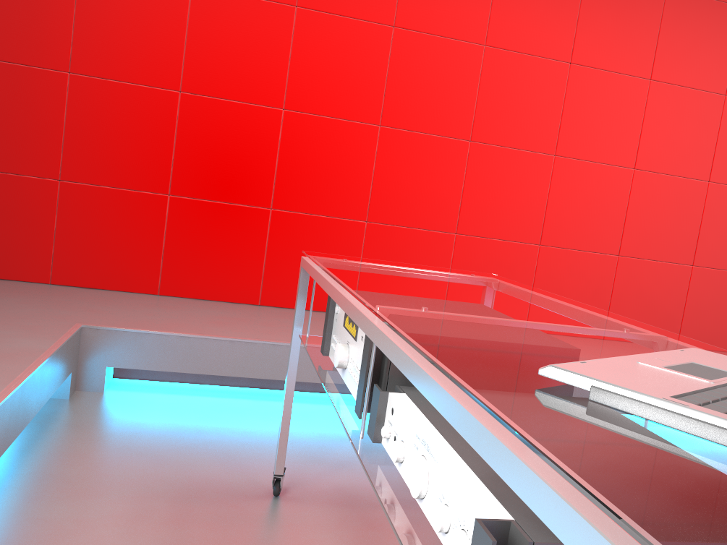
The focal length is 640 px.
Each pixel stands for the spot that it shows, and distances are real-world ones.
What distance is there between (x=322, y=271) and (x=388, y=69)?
2.15m

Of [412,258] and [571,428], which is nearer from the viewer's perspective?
[571,428]

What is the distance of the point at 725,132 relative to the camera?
3.73 m

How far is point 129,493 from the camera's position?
5.53 ft

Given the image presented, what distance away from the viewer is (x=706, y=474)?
1.34ft

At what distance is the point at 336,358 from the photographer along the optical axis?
1217 mm

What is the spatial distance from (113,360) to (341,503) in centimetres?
112

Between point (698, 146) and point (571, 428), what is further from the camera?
point (698, 146)

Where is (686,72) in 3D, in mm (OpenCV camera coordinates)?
(1829, -1134, 3634)

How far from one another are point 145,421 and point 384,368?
1.45 m

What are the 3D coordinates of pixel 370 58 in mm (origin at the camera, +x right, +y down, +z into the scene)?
(37, -1089, 3257)

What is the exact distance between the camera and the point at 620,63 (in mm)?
3541

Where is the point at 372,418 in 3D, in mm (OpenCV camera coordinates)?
(13, 214, 937)

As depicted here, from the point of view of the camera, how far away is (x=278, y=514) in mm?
1685

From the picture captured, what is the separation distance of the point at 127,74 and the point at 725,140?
330 centimetres

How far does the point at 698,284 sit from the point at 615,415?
377cm

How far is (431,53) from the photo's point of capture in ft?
10.9

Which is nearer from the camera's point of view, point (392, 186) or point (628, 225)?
point (392, 186)

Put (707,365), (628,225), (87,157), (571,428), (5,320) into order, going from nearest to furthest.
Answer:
(571,428)
(707,365)
(5,320)
(87,157)
(628,225)

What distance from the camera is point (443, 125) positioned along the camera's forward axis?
11.1 feet

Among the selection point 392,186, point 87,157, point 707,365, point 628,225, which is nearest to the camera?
point 707,365

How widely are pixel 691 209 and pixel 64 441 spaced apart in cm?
347

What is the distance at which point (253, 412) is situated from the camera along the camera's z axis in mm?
2435
